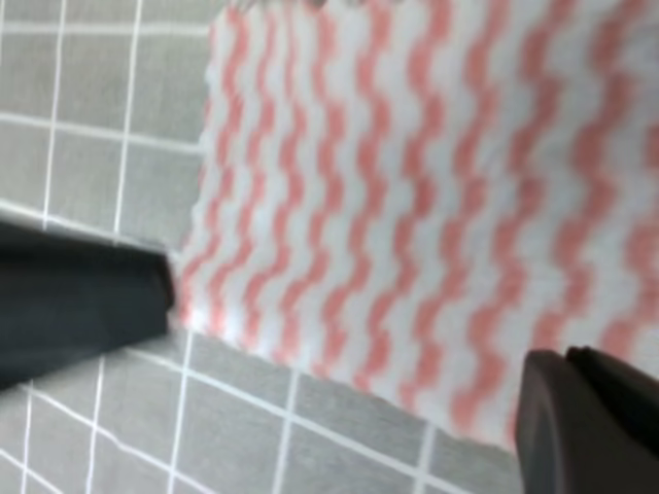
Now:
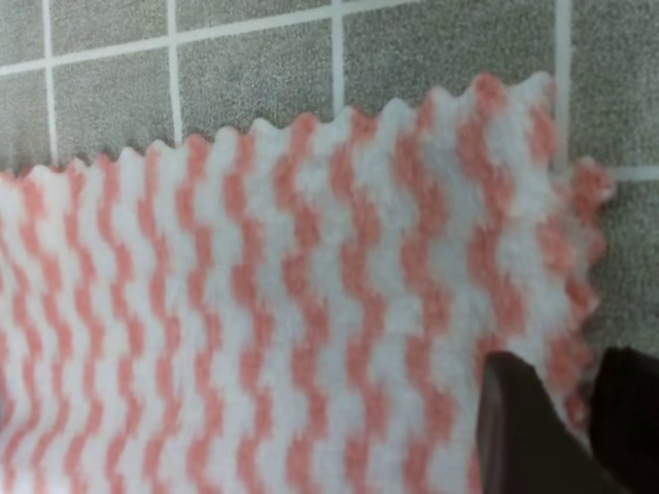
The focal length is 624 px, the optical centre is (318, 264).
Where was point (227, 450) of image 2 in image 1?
[524, 323]
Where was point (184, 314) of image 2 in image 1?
[495, 176]
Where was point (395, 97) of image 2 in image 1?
out of view
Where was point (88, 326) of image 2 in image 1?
[365, 180]
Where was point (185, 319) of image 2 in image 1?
[495, 182]
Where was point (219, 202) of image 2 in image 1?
[576, 54]
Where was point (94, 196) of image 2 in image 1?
[408, 41]
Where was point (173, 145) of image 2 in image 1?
out of view
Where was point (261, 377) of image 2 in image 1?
[582, 252]
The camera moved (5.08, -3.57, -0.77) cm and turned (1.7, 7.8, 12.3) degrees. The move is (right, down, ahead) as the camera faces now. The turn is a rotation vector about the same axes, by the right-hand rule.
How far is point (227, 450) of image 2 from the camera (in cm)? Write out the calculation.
Same point in image 1: (524, 323)
Lens distortion: small
Without the rotation = (524, 323) rotated by (-1.7, -7.8, -12.3) degrees = (444, 304)
Shift in x = 444 - 227 = 217 px
Pixels from centre = 444 - 318 = 126 px
Depth = (focal length * move right - pixels from centre * move ahead) / shift = (624 * 5.08 - 126 * (-0.77)) / 217 = (3169.92 - (-97.02)) / 217 = 3266.94 / 217 = 15.1 cm
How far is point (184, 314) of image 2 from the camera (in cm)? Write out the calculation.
Same point in image 1: (495, 176)
Lens distortion: small
Without the rotation = (495, 176) rotated by (-1.7, -7.8, -12.3) degrees = (386, 171)
Shift in x = 386 - 184 = 202 px
Pixels from centre = 386 - 318 = 68 px
Depth = (focal length * move right - pixels from centre * move ahead) / shift = (624 * 5.08 - 68 * (-0.77)) / 202 = (3169.92 - (-52.36)) / 202 = 3222.28 / 202 = 16.0 cm
